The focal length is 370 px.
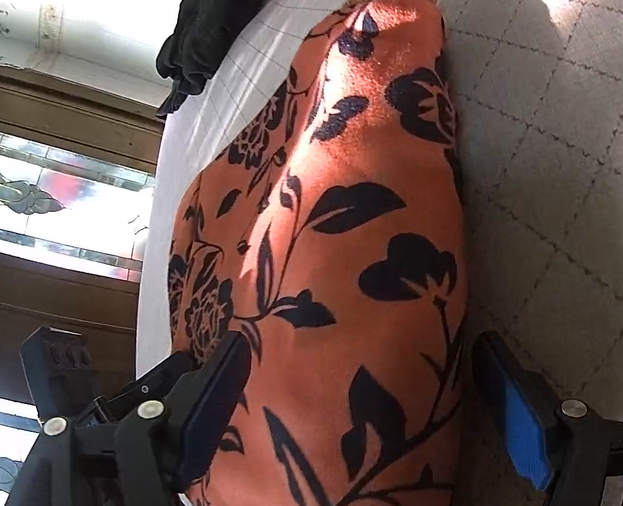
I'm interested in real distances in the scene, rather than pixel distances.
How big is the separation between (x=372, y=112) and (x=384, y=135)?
0.01m

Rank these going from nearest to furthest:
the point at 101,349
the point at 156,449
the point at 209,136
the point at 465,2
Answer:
the point at 156,449, the point at 465,2, the point at 209,136, the point at 101,349

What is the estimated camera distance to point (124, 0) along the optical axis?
762mm

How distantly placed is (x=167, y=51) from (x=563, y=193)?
26.62 inches

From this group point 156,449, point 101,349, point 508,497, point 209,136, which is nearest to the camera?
point 156,449

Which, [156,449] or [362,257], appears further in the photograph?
[362,257]

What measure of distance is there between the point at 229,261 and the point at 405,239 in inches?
4.65

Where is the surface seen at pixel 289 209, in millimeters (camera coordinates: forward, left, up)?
(129, 8, 15)

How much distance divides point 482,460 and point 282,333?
8.1cm

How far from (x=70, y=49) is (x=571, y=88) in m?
1.39

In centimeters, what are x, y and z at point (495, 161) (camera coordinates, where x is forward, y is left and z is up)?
(11.8, -6.7, 3.3)

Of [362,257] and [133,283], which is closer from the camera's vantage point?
[362,257]

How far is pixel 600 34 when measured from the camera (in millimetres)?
83

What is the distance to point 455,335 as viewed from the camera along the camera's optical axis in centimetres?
9.5

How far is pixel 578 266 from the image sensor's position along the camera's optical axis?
0.09 meters

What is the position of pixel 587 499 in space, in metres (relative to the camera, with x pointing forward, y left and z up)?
(0.039, -0.046, -0.045)

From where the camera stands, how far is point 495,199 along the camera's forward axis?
117 mm

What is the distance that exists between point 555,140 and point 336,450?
12.1 cm

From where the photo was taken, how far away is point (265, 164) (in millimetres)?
193

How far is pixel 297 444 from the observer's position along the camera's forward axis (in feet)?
0.34

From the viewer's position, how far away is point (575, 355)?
0.08 metres

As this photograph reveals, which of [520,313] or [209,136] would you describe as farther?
[209,136]

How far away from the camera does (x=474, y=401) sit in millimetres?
109
